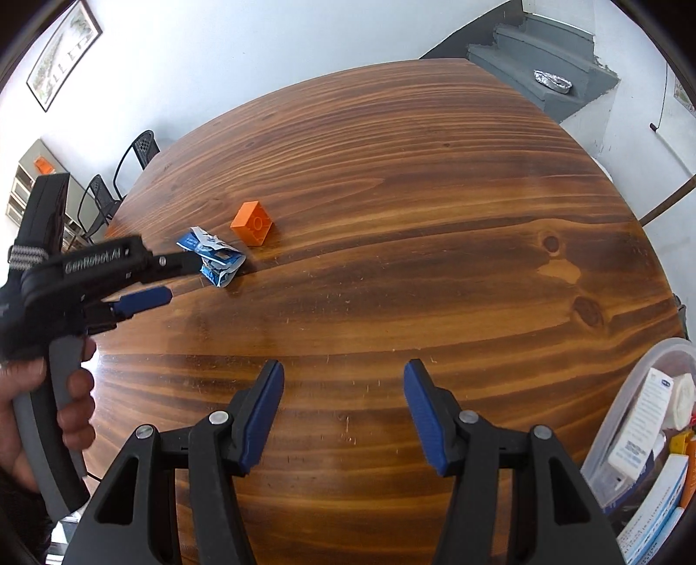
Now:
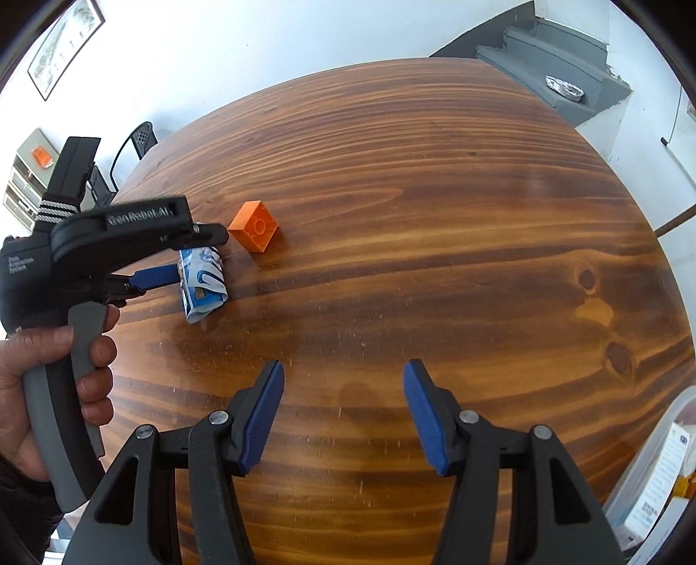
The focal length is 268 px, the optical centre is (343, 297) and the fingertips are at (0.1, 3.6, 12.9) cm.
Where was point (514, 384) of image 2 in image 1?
[481, 331]
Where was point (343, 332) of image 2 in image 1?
[331, 293]
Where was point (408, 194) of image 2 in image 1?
[388, 182]
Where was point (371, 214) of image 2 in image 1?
[357, 199]
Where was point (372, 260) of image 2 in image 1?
[356, 236]
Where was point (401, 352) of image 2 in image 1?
[378, 305]
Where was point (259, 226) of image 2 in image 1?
[257, 223]
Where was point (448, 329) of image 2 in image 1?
[418, 285]
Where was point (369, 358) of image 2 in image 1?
[352, 312]
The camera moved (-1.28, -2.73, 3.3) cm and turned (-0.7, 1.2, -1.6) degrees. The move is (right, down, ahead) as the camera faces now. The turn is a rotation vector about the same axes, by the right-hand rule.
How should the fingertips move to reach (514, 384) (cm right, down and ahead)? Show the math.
In image 1: (481, 331)
Lens distortion: too large to triangulate
Depth by eye ≈ 12.4 cm
Right of the camera ≈ 9.8 cm
Down from the camera ≈ 5.0 cm
Offset = (right, down, depth) - fingertips = (9.8, 5.0, 12.4) - (0.1, 3.6, 12.9) = (9.7, 1.4, -0.5) cm
Would the fingertips close on that exact spot? no
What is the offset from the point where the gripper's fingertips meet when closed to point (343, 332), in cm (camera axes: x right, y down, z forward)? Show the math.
In image 1: (331, 293)
Lens distortion: small
Without the rotation = (331, 293) rotated by (0.7, -1.2, 1.6) degrees = (326, 289)
Disparity in y = 289 - 332 = -43 px
Pixels from centre = 289 - 297 = -8 px
Depth = (focal length × move down - pixels from centre × move ahead) / disparity = (268 × (-2.73) - (-8) × 3.3) / (-43) = (-731.64 - (-26.4)) / (-43) = -705.24 / (-43) = 16.4 cm
Right of the camera = (x - centre x) × depth / focal length = (343 - 343) × 16.4 / 268 = 0.0 cm
Down from the camera = (y - centre y) × depth / focal length = (332 - 297) × 16.4 / 268 = 2.1 cm
Offset = (right, down, depth) - fingertips = (0.0, 2.1, 16.4) - (0.1, 3.6, 12.9) = (-0.1, -1.5, 3.5) cm
Would the fingertips close on that exact spot? no
